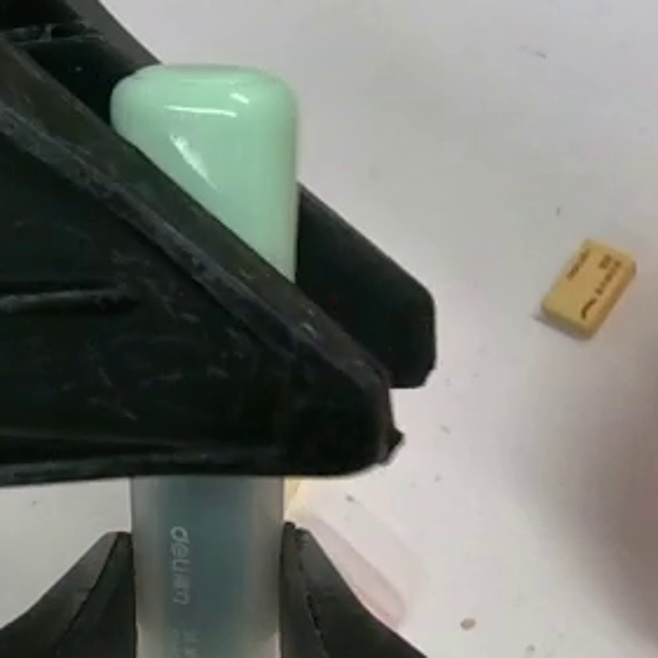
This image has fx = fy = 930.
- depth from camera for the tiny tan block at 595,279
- Approximately 35.4 centimeters.
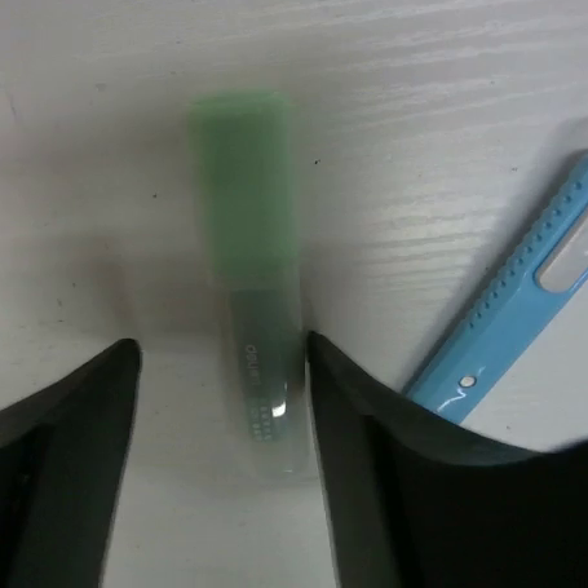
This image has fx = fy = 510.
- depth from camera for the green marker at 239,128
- Approximately 11.9 centimeters.
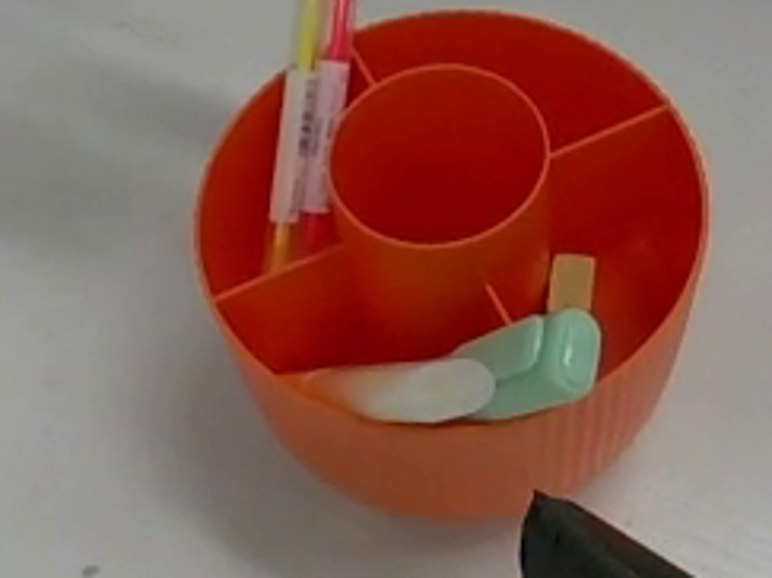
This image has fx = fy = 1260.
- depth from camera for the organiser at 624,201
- Approximately 38.1 centimeters.
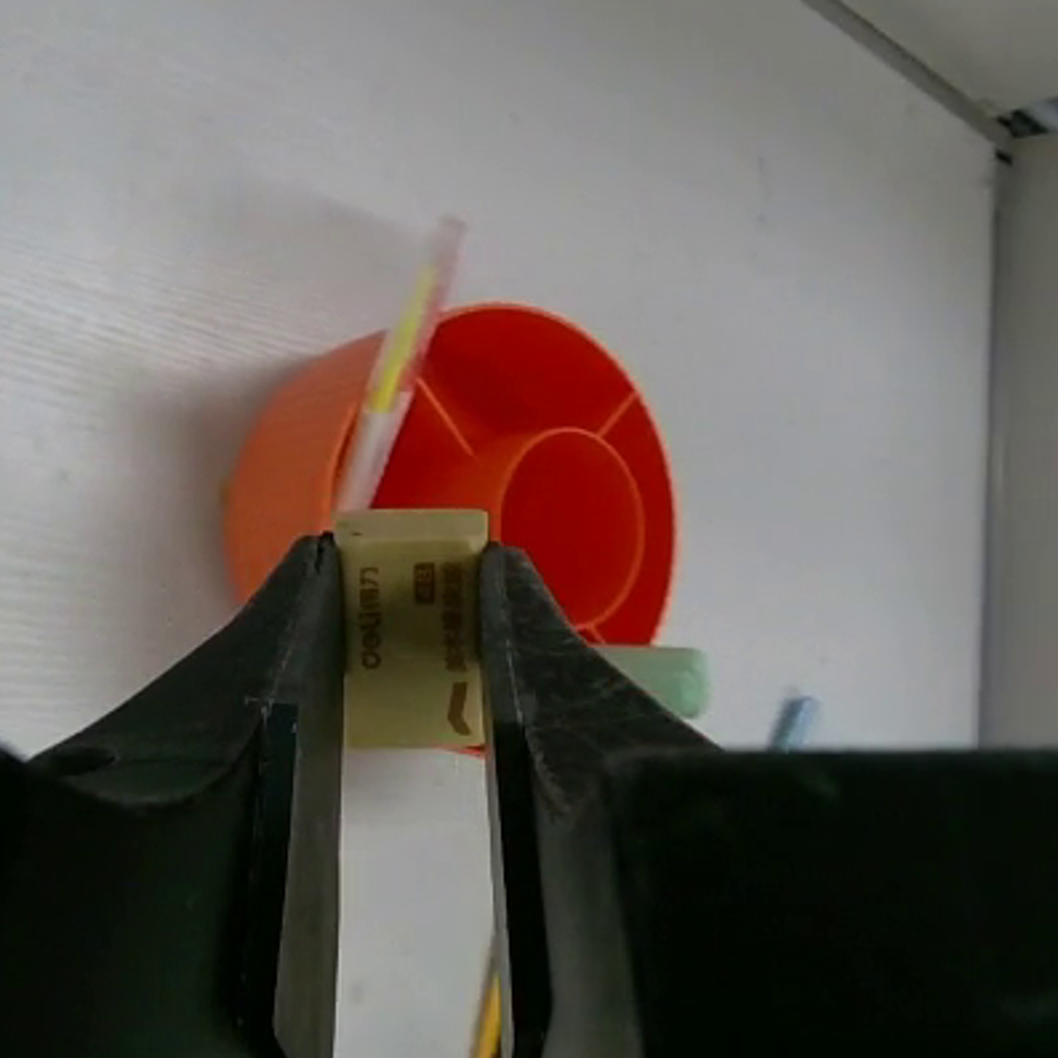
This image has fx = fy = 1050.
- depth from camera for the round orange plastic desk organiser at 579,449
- Approximately 33.3 centimeters.
